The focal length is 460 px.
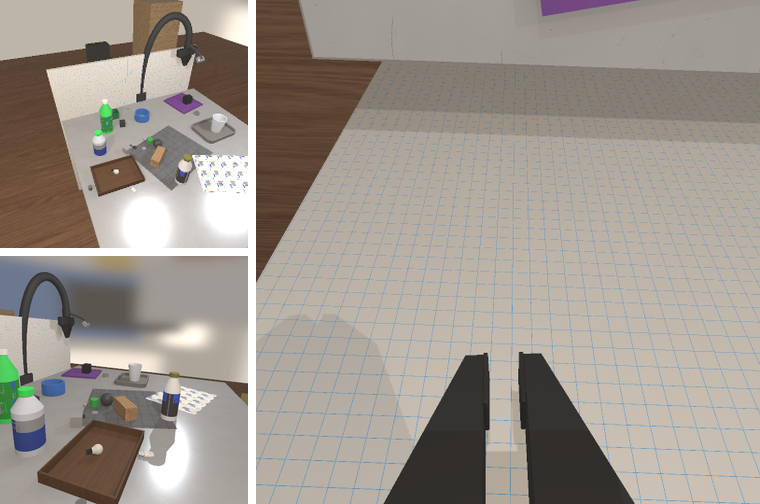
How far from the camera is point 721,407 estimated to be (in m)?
0.20

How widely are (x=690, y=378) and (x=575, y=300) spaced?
0.07m

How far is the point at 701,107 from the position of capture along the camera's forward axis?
0.41m

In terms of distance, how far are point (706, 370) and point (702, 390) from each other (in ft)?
0.04

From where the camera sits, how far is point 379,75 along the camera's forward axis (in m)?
0.44

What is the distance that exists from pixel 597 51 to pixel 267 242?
155.2 cm

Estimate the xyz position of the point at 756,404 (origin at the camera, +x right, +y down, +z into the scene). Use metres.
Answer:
(0.107, 0.065, 0.201)

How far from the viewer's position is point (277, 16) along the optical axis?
1075mm

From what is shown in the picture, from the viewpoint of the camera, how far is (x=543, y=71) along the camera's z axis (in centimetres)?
46.3

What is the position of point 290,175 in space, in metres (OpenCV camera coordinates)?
(-0.647, -0.227, 1.375)

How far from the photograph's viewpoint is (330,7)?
0.26 meters

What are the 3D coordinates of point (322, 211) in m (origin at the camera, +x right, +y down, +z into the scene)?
(-0.115, -0.025, 0.288)

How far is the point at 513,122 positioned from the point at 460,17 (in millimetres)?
128

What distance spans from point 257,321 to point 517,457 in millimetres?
140

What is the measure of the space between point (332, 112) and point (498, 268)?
1.15m

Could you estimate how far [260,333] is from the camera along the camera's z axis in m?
0.22

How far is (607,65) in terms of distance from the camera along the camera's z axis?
0.28 meters

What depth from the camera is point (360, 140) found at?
0.35m
